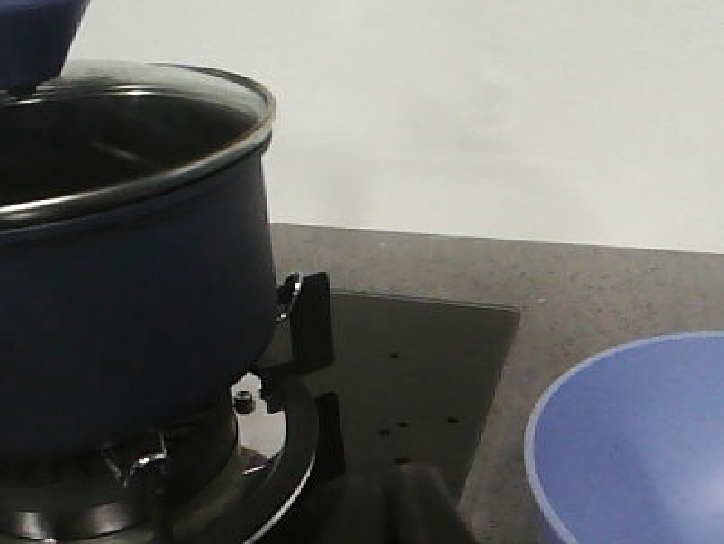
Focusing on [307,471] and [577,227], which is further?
[577,227]

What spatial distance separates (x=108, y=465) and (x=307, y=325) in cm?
12.6

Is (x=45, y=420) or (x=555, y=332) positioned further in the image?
(x=555, y=332)

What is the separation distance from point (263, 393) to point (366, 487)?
0.997 feet

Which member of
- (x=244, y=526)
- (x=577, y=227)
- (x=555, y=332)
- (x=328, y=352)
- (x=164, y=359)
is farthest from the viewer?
(x=577, y=227)

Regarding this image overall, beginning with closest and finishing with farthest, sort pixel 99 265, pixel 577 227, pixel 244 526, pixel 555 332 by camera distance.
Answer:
pixel 99 265 → pixel 244 526 → pixel 555 332 → pixel 577 227

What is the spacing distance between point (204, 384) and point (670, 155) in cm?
35.0

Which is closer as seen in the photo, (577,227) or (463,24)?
(463,24)

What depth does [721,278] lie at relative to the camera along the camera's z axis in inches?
19.80

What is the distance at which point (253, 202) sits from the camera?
0.312 metres

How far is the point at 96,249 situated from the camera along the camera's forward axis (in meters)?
0.261

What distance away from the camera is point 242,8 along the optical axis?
55.9cm

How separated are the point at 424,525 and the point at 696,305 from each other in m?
0.421

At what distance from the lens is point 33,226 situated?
0.250 meters

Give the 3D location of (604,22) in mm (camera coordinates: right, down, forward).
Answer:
(140, -144, 510)

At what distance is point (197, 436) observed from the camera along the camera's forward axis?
34.3 centimetres

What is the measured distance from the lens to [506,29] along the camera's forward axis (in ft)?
1.722

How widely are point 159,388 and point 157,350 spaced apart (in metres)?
0.014

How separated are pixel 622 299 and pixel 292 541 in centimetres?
25.0

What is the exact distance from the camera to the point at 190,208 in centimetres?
27.7

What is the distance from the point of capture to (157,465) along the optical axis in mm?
293

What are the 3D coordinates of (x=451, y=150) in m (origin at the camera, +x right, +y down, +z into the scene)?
(0.057, -0.078, 0.564)

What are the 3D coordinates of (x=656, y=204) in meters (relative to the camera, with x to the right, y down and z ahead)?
(0.184, -0.042, 0.548)
